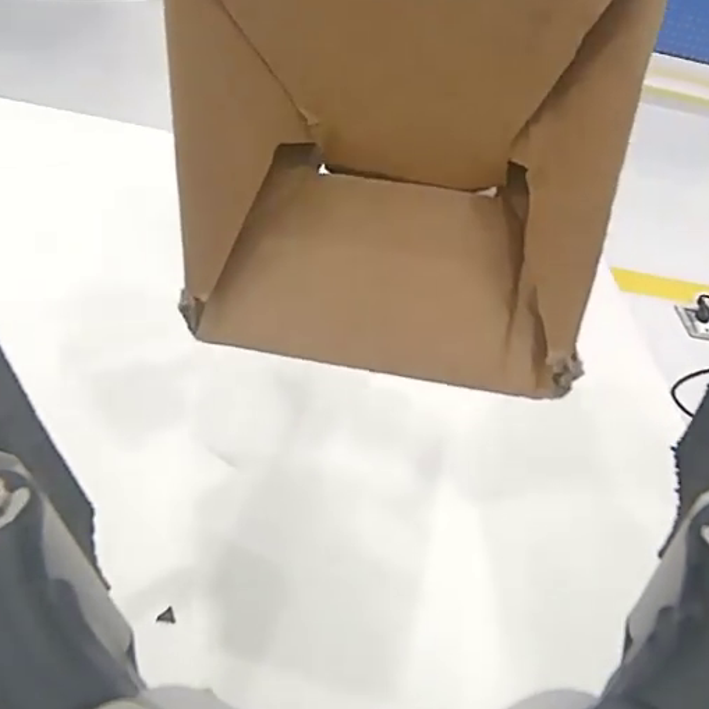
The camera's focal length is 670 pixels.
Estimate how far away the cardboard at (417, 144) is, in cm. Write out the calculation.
Physical size ≈ 7.6 cm
Edge pixels: (175, 136), (624, 151)
Size in the image = √((624 - 175)² + (151 - 136)²) = 449 px
Distance from the camera = focal length × physical size / size in the image = 670 × 7.6 / 449 = 11.3 cm
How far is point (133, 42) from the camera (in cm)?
227.9
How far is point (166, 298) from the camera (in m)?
0.43
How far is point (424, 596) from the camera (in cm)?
31.4
